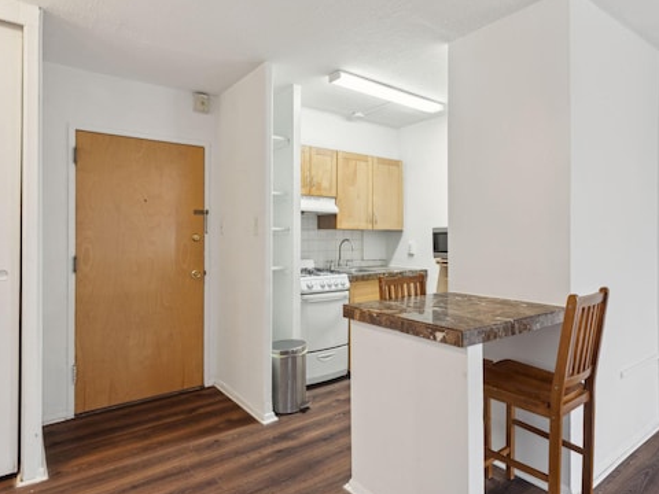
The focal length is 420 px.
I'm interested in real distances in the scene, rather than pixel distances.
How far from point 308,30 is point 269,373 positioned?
2.21m

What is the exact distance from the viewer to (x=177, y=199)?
3389mm

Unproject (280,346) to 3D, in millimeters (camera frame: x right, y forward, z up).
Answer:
(-363, 3097, -746)

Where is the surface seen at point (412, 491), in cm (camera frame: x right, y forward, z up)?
(34, 170, -102)

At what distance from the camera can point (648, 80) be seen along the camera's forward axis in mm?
2619

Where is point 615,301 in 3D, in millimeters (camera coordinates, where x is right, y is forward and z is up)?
(1583, 2276, -302)

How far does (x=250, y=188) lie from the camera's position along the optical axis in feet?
9.99

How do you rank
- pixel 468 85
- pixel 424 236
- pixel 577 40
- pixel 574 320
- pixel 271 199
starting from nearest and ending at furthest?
pixel 574 320
pixel 577 40
pixel 468 85
pixel 271 199
pixel 424 236

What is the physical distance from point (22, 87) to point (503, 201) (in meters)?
2.58

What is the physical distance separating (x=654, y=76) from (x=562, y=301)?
5.99ft

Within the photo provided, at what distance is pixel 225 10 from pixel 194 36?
0.38 m

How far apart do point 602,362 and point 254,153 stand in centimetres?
249

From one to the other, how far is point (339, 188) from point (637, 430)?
9.44ft

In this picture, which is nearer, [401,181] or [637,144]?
[637,144]

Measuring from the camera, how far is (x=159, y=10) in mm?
2250

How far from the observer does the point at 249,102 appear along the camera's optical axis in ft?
10.2

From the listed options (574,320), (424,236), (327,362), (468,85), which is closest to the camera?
(574,320)

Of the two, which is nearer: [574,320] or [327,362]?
[574,320]

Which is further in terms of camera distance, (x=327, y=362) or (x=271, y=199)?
(x=327, y=362)

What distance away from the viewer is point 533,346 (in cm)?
208

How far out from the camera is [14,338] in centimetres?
216

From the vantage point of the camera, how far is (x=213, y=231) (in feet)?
11.7

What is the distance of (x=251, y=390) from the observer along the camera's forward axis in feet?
9.90
